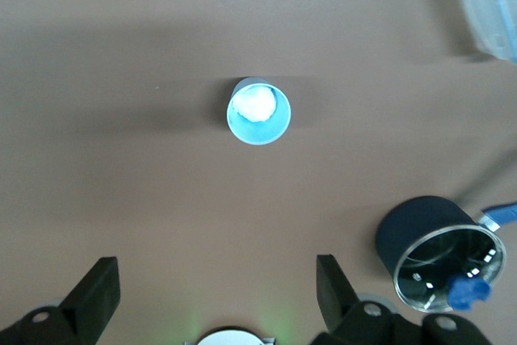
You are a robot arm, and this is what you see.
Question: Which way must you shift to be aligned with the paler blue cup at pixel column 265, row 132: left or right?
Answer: Going by the photo, right.

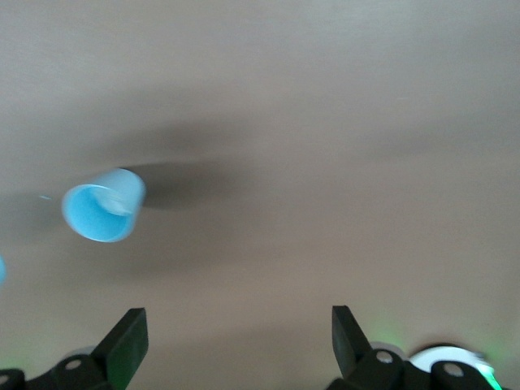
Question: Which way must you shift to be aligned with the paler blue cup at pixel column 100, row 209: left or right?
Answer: Going by the photo, left.

